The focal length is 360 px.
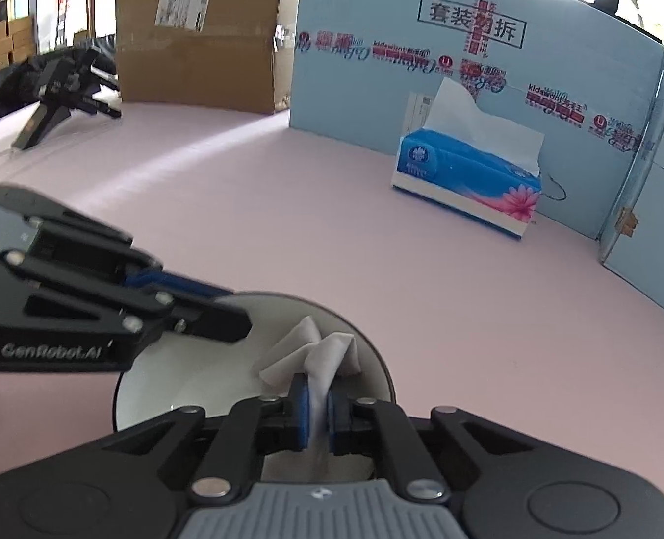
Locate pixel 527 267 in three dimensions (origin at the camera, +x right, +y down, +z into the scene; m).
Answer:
(0.188, -0.005, 0.314)

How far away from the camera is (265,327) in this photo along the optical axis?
158mm

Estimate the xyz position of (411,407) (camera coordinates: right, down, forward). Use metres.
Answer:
(0.045, 0.077, 0.190)

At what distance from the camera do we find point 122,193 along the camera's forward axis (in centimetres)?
34.3

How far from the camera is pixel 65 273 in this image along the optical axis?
10.4 cm

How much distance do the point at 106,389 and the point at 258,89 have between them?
53.8 cm

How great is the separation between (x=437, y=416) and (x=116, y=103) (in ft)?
2.919

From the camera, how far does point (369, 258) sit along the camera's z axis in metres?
0.292

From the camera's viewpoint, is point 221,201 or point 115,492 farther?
point 221,201

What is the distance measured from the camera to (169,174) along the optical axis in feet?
1.246

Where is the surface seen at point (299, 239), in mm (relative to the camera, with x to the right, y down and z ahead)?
(-27, -25, 303)

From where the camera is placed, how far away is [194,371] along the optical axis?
0.146 meters

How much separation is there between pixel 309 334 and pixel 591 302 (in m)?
0.294

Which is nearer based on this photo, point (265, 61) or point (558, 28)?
point (558, 28)

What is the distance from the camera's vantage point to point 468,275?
0.955 feet

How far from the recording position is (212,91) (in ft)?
1.927

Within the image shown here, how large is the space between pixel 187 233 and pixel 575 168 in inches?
17.10

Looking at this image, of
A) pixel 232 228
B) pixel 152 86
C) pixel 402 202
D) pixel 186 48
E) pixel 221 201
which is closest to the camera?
pixel 232 228

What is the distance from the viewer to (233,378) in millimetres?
153

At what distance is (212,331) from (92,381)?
3.85 inches

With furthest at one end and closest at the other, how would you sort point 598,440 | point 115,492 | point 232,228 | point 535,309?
point 232,228, point 535,309, point 598,440, point 115,492

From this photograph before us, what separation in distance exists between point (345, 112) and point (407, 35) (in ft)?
0.476

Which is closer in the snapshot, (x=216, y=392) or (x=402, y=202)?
(x=216, y=392)
